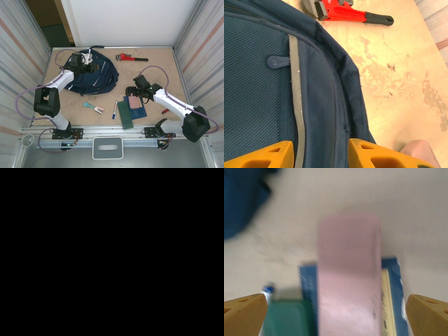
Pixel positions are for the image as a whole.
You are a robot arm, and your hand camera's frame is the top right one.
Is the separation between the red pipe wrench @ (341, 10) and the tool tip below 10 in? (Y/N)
N.
